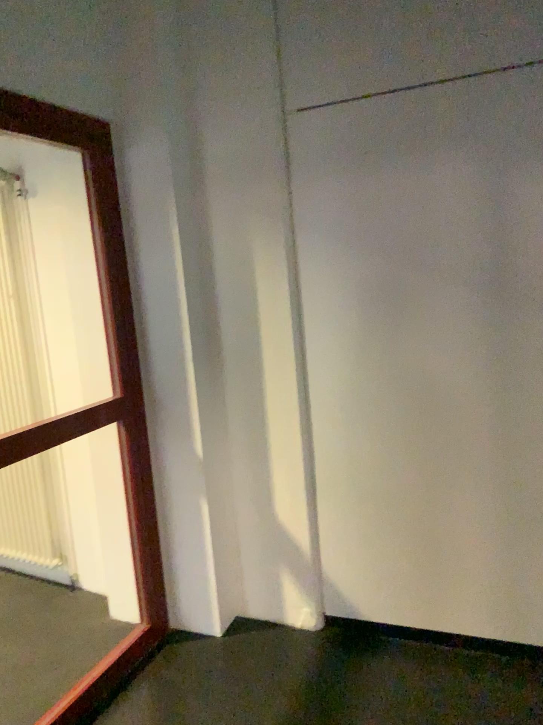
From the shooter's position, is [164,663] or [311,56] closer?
[311,56]

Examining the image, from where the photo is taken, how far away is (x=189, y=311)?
253 cm

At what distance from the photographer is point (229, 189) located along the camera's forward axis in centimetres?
244

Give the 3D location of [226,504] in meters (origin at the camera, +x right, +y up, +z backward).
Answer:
(-0.20, -0.62, -2.65)

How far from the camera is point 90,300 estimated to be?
2597mm

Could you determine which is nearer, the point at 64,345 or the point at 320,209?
the point at 320,209

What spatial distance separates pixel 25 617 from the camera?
2.90 metres

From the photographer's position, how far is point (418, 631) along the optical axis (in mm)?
2463

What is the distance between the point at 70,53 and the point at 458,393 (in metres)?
1.88

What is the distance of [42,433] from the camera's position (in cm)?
206

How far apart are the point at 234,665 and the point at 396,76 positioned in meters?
2.32

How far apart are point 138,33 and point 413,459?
1957mm

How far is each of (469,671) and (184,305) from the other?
179cm

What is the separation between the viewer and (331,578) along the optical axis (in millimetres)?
2572

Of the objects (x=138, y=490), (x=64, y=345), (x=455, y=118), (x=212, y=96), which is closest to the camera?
(x=455, y=118)

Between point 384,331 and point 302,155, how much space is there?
75 cm

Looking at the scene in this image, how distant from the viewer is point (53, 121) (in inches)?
82.1

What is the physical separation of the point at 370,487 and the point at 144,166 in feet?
5.14

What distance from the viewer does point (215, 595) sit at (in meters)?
2.64

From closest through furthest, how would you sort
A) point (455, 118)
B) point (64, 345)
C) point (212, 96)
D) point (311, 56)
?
point (455, 118), point (311, 56), point (212, 96), point (64, 345)

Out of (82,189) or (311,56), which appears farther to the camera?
(82,189)

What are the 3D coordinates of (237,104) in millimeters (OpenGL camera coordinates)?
(-134, 1020, -2370)

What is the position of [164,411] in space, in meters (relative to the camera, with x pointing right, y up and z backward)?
(-0.46, -0.20, -2.55)
